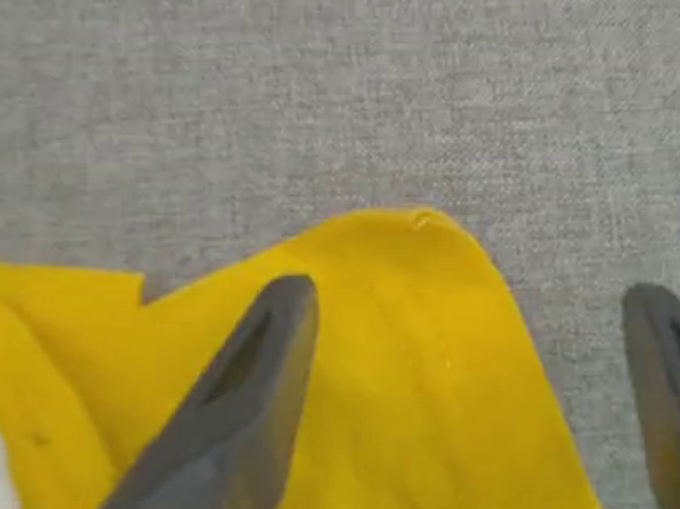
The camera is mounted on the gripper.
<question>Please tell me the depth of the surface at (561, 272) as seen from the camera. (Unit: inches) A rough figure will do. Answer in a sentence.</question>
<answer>The surface at (561, 272) is at a depth of 4 inches.</answer>
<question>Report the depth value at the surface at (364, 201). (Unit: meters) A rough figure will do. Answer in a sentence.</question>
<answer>The range from the camera to the surface at (364, 201) is 0.12 meters.</answer>
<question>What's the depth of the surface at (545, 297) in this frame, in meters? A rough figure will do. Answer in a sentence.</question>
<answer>The camera sees the surface at (545, 297) at a depth of 0.11 meters.</answer>
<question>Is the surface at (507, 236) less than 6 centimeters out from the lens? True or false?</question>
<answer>false</answer>
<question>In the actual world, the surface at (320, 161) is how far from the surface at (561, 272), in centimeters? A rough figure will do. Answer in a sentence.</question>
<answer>The straight-line distance between the surface at (320, 161) and the surface at (561, 272) is 4 centimeters.</answer>
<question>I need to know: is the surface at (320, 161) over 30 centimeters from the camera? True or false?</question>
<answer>false</answer>
